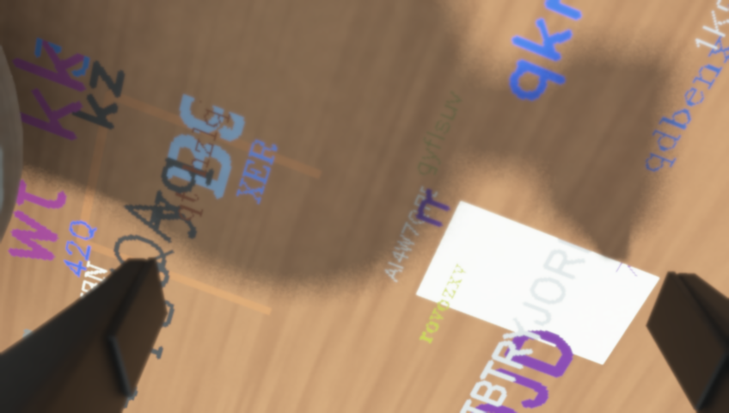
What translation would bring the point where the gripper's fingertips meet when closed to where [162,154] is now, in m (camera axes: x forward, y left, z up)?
(0.013, 0.049, 0.026)

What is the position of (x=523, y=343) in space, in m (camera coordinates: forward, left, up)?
(0.124, -0.035, -0.030)

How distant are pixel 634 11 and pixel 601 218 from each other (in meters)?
0.039

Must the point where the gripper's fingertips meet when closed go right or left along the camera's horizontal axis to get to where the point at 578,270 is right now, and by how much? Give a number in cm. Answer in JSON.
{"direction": "right", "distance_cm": 3.6}

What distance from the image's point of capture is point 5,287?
0.428ft

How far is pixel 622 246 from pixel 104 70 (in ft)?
0.354

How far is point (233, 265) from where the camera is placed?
0.123 m

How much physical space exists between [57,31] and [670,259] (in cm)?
12.8

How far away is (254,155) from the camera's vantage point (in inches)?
4.49

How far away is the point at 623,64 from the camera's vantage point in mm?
102

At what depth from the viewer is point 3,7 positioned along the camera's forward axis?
10.8 cm

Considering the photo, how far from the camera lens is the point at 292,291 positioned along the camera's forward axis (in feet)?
0.409

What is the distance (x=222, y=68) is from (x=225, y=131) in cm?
1.2

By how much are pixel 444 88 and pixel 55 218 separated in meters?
0.087

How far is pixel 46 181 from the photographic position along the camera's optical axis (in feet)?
0.394

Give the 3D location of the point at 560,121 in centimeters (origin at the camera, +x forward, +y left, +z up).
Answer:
(10.7, -3.7, 1.6)

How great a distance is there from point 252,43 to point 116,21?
26 millimetres

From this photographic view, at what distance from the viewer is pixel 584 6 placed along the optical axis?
0.326 ft

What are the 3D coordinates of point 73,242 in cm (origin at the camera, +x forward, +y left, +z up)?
(12.5, 6.4, -0.8)

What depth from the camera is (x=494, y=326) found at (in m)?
0.124

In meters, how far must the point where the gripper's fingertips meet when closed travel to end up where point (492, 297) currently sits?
0.027
